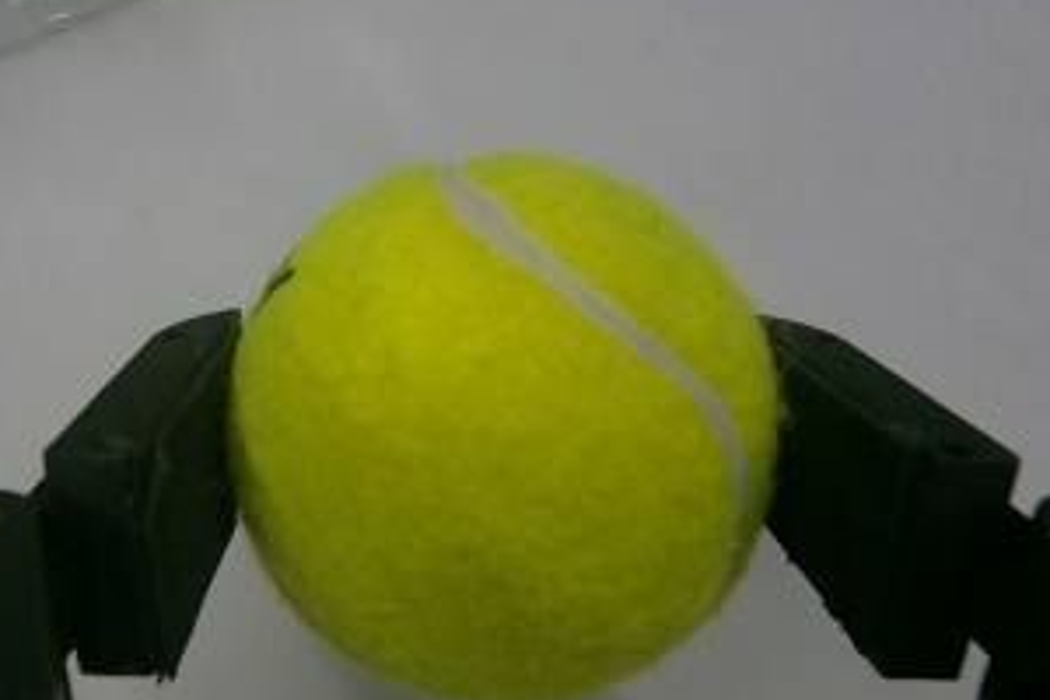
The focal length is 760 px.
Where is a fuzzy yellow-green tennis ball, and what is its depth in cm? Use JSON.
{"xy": [505, 383], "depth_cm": 6.8}
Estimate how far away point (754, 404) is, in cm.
7.6
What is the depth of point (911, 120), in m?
0.22
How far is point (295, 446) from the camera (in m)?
0.07
